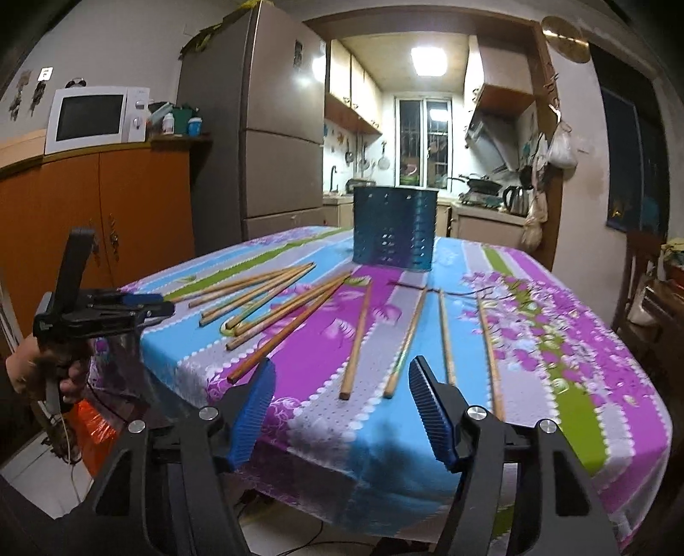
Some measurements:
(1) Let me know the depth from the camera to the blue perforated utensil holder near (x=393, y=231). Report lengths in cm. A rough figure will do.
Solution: 42
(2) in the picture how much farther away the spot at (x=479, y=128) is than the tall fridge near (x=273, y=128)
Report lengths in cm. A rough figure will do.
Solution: 92
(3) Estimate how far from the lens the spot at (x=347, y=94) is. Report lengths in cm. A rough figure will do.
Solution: 187
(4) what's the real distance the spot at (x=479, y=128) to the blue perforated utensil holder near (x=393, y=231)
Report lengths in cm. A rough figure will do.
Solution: 229
